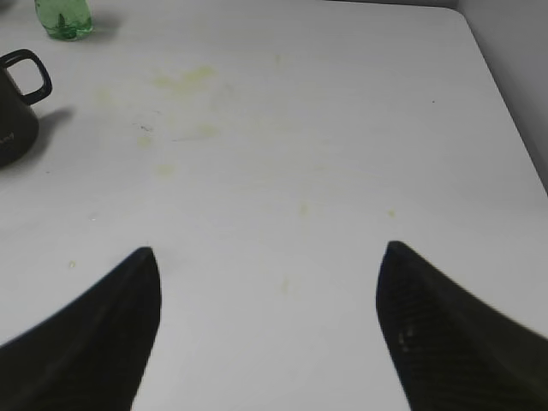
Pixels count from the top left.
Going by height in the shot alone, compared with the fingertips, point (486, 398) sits lower.
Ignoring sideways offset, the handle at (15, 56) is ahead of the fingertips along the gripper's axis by 30.8 cm.
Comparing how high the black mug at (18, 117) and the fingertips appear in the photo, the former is higher.
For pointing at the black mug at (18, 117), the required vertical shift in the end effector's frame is down.
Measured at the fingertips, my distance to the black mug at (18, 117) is 36.8 cm.
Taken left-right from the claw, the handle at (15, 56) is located 22.7 cm left.
